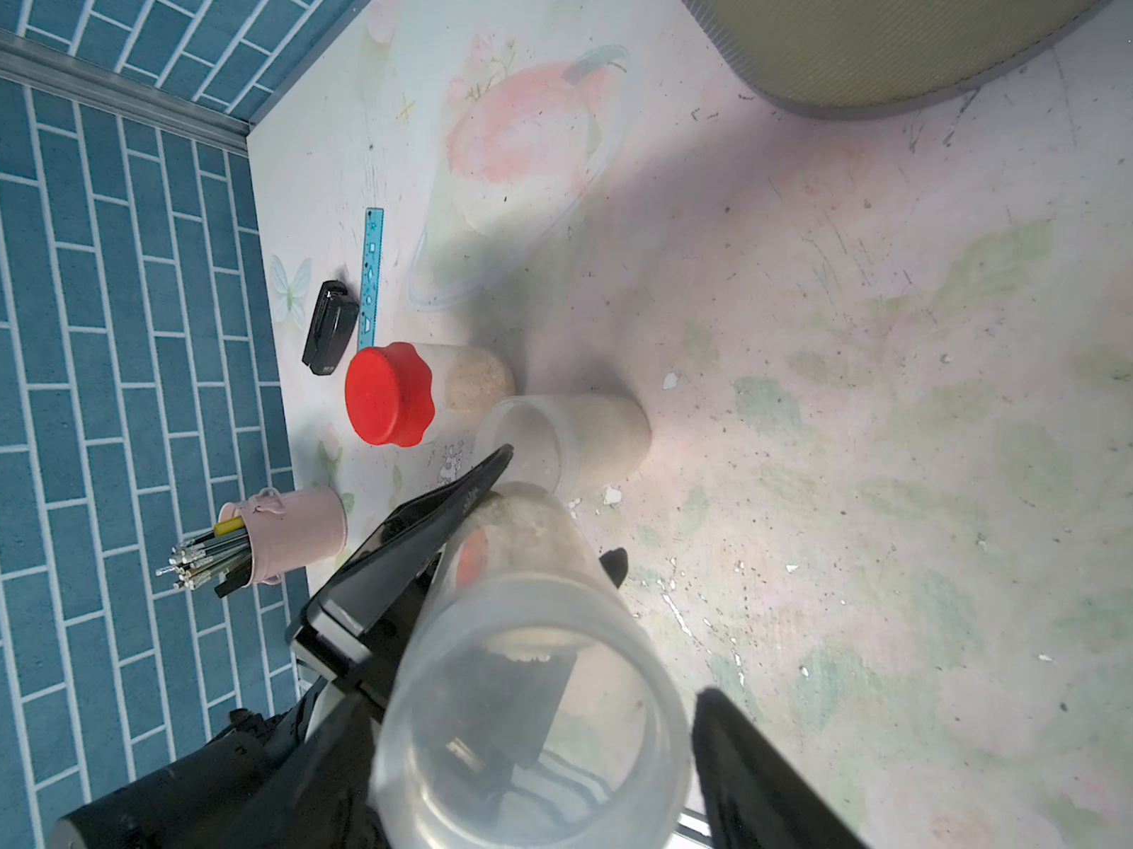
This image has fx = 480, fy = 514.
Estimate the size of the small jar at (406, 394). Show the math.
Physical span ~ 13.1 cm
Edge pixels: (345, 394), (510, 394)
Span in the image = 510 - 345 = 165 px
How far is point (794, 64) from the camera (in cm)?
22.8
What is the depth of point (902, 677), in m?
0.28
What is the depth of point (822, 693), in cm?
30.0
